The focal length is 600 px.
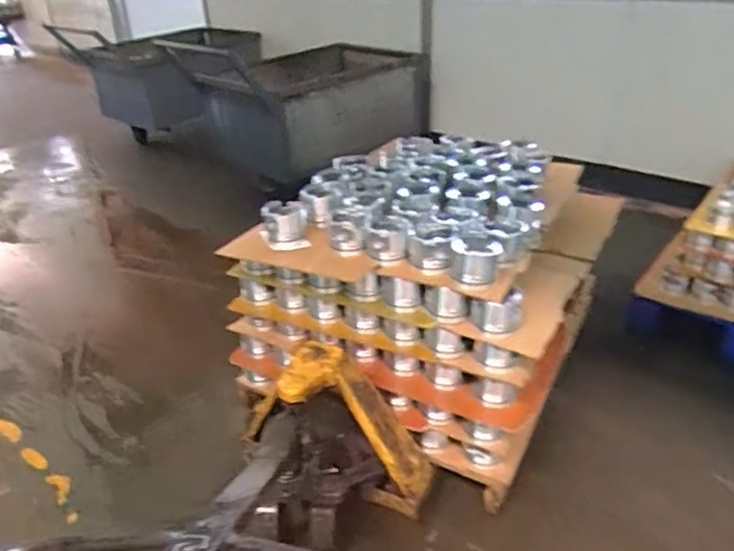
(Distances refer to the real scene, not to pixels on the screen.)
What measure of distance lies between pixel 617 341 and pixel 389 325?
1.22m

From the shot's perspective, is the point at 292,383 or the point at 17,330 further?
the point at 17,330

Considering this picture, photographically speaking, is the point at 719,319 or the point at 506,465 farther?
the point at 719,319

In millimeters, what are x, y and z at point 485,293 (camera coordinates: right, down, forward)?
(278, 41, 1430)

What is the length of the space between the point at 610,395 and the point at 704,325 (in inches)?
16.10

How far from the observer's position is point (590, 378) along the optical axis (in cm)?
230.2

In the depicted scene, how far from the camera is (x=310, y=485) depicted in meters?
1.33

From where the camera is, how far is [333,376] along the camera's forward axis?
55.98 inches

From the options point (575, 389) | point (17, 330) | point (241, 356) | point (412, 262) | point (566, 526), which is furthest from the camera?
point (17, 330)

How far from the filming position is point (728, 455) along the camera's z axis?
77.91 inches

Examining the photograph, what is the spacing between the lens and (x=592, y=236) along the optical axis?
192.9 centimetres

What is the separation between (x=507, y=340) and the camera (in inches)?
56.30

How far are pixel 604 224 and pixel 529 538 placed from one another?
109.6 centimetres

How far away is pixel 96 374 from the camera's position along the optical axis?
2197 millimetres

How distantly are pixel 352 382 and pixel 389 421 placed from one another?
0.15 meters

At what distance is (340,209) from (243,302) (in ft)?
1.37

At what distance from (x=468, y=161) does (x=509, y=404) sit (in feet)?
2.81

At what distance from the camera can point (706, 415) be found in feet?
6.82

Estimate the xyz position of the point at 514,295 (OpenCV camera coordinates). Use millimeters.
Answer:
(340, 45, 1407)

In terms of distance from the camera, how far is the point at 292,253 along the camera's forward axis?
66.01 inches

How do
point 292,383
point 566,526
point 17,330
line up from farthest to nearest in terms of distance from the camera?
point 17,330 > point 566,526 > point 292,383

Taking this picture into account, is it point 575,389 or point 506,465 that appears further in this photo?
point 575,389

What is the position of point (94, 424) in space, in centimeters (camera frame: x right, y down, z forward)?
(-93.7, 51.0, 203.1)
